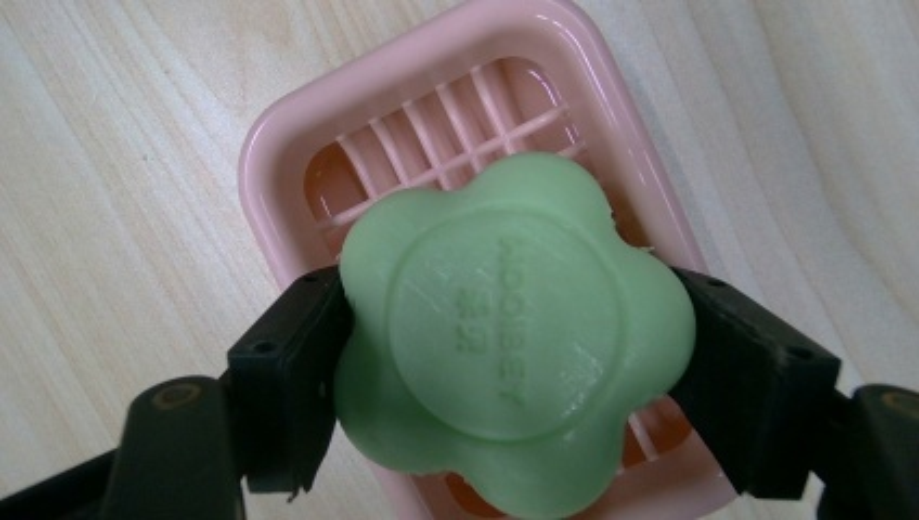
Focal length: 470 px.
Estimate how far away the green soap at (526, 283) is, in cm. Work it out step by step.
Real size ≈ 5.5 cm
Opposite edges: (405, 470), (595, 180)
Apparent size = √((595 − 405)² + (470 − 180)²) = 347 px
Depth = focal length × real size / apparent size = 470 × 5.5 / 347 = 7.4 cm
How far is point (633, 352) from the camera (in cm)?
6.9
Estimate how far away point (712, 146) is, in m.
0.125
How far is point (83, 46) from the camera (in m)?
0.137
